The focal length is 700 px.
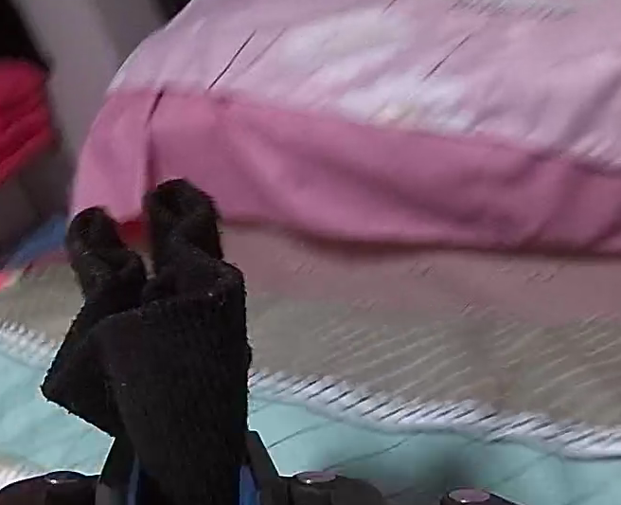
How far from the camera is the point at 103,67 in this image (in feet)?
6.34

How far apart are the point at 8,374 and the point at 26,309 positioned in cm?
7.5

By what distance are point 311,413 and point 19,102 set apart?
1872 mm

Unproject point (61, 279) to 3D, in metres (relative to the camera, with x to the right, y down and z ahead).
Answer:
(-0.215, 0.022, 0.589)

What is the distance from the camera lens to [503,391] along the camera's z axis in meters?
0.34

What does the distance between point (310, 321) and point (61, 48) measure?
70.86 inches

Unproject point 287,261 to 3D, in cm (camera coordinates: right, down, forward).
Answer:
(-3.2, 1.2, 98.1)

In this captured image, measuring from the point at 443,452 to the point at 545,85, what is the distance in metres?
0.51

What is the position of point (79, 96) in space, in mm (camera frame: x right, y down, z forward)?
(-686, -480, 2036)

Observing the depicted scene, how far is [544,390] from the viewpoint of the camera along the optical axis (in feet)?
1.09

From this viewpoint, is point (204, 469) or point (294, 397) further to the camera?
point (294, 397)

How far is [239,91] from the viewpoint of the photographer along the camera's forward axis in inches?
36.23

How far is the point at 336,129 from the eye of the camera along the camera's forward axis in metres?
0.84

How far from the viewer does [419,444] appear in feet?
1.09

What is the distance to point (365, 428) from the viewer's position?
0.35 meters

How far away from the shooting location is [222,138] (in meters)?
0.93

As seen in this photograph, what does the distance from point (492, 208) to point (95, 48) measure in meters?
1.48

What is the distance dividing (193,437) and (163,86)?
0.96 meters

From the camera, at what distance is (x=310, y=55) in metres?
0.93
